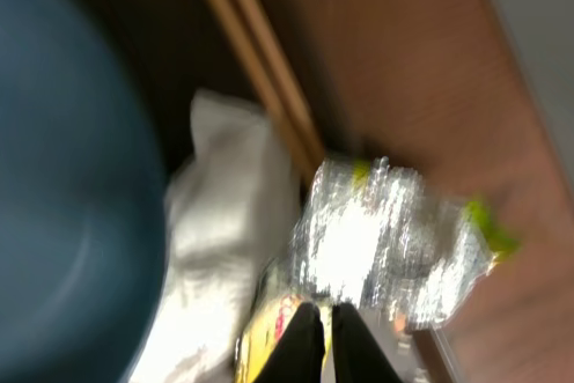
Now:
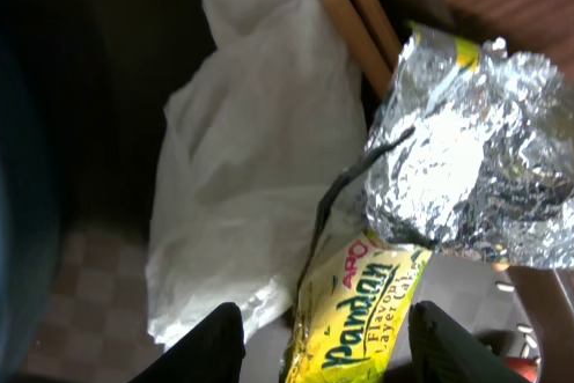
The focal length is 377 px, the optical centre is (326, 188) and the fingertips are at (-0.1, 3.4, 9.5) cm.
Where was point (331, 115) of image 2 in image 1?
[276, 206]
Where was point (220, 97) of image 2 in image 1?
[196, 193]
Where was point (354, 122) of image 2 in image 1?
[293, 209]
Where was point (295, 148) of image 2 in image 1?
[248, 231]
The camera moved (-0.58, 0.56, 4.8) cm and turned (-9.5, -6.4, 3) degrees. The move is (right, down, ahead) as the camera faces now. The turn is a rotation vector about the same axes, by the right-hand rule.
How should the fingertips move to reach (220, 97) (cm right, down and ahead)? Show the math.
Match in image 1: (196, 193)
Lens distortion: small
With the camera's turn undone = (196, 193) rotated by (9.5, 6.4, -3) degrees = (239, 136)
Shift in y = 136 - 97 = 39 px
Pixels from centre = 136 - 188 = -52 px
Depth = (focal length · move down - pixels from centre · move ahead) / shift = (377 · 0.56 - (-52) · 4.8) / 39 = (211.12 - (-249.6)) / 39 = 460.72 / 39 = 11.8 cm
Right of the camera = (x - centre x) · depth / focal length = (220 - 326) · 11.8 / 377 = -3.3 cm
Down from the camera = (y - centre y) · depth / focal length = (97 - 188) · 11.8 / 377 = -2.8 cm
Offset = (right, down, depth) - fingertips = (-3.3, -2.8, 11.8) - (-0.1, 3.4, 9.5) = (-3.2, -6.2, 2.3) cm
If I closed now, would that point be between the fingertips? no
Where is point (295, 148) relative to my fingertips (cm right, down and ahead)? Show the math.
Match in image 1: (248, 231)
Lens distortion: small
With the camera's turn undone = (248, 231) rotated by (9.5, 6.4, -3) degrees = (292, 171)
Shift in y = 171 - 148 = 23 px
Pixels from centre = 171 - 188 = -17 px
Depth = (focal length · move down - pixels from centre · move ahead) / shift = (377 · 0.56 - (-17) · 4.8) / 23 = (211.12 - (-81.6)) / 23 = 292.72 / 23 = 12.7 cm
Right of the camera = (x - centre x) · depth / focal length = (295 - 326) · 12.7 / 377 = -1.0 cm
Down from the camera = (y - centre y) · depth / focal length = (148 - 188) · 12.7 / 377 = -1.3 cm
Offset = (right, down, depth) - fingertips = (-1.0, -1.3, 12.7) - (-0.1, 3.4, 9.5) = (-0.9, -4.7, 3.2) cm
If I closed now, would that point be between the fingertips? no
